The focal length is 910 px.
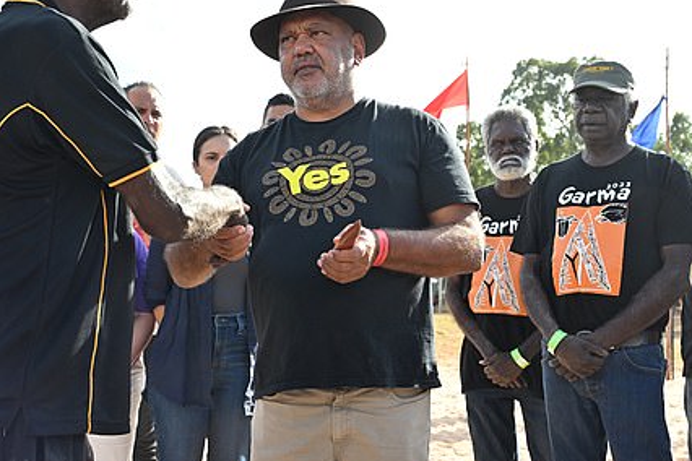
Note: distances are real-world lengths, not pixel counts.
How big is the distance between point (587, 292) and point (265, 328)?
1772 millimetres

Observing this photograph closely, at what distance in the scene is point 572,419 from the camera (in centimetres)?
442

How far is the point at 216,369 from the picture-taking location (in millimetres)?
4898

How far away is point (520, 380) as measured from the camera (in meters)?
5.14

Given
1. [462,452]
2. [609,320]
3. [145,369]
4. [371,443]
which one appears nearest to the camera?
[371,443]

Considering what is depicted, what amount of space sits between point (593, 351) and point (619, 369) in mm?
145

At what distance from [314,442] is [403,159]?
109 centimetres

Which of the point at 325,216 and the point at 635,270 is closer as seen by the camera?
the point at 325,216

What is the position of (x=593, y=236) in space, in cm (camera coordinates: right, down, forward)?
(120, 3, 447)

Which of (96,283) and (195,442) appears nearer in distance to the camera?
(96,283)

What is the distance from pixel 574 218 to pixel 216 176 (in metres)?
1.88

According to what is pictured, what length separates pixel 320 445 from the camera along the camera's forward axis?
3351 mm

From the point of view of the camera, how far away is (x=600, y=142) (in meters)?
4.63

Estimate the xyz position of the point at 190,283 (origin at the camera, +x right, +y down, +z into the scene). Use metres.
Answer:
(-0.58, 0.20, 3.38)

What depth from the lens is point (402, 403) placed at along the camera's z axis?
3.31 metres

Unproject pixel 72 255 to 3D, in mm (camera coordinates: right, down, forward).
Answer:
(-689, 64, 2258)

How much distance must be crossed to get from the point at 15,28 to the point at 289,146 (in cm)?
146

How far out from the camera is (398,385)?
3.26 meters

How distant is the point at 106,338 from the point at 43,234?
1.06 ft

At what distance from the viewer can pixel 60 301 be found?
2243 mm

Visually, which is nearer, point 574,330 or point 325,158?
point 325,158

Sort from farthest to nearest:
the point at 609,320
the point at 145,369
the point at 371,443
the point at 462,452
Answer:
the point at 462,452 → the point at 145,369 → the point at 609,320 → the point at 371,443

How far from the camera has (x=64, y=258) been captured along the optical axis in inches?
88.4
